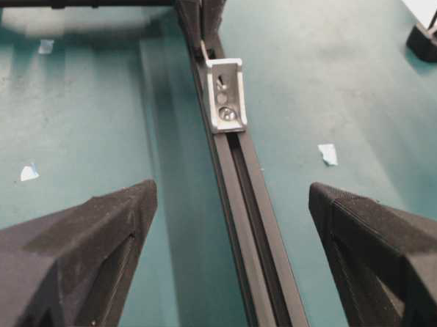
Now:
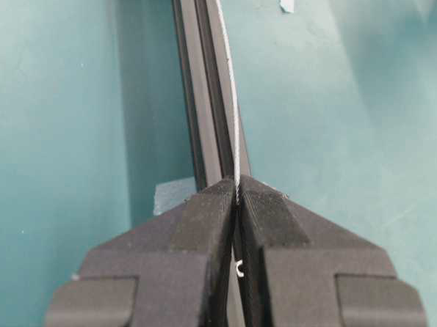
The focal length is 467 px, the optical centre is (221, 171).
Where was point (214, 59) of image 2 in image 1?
[262, 232]
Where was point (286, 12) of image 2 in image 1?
[329, 165]
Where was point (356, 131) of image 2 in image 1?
hidden
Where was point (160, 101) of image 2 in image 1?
[212, 277]
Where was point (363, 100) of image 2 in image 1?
hidden
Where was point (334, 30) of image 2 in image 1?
[382, 176]
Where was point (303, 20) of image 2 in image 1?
[348, 171]
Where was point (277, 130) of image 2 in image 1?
hidden
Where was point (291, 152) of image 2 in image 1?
hidden
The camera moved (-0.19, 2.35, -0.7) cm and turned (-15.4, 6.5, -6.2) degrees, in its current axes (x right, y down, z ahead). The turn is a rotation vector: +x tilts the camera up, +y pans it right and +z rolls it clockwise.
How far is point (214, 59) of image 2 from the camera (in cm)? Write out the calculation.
In image 1: (262, 232)
Lens distortion: small
Without the rotation = (262, 232) rotated by (15.4, -6.5, 6.2) degrees = (209, 107)
Shift in y = 107 − 59 = 48 px
Pixels from centre = 107 − 171 = -64 px
Depth = (focal length × move down − pixels from centre × move ahead) ÷ shift = (467 × 2.35 − (-64) × (-0.7)) ÷ 48 = (1097.45 − 44.8) ÷ 48 = 1052.65 ÷ 48 = 21.9 cm
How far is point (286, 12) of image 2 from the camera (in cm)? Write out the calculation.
In image 1: (329, 165)
Lens distortion: small
Without the rotation = (329, 165) rotated by (15.4, -6.5, 6.2) degrees = (284, 47)
Shift in y = 47 − 12 = 35 px
Pixels from centre = 47 − 171 = -124 px
Depth = (focal length × move down − pixels from centre × move ahead) ÷ shift = (467 × 2.35 − (-124) × (-0.7)) ÷ 35 = (1097.45 − 86.8) ÷ 35 = 1010.65 ÷ 35 = 28.9 cm
